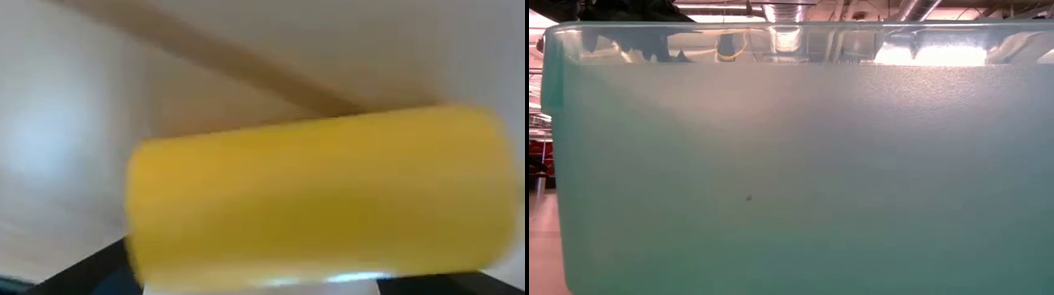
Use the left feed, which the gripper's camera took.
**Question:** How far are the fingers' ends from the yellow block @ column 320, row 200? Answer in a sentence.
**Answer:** The yellow block @ column 320, row 200 sits 4.3 cm from the gripper's fingertips.

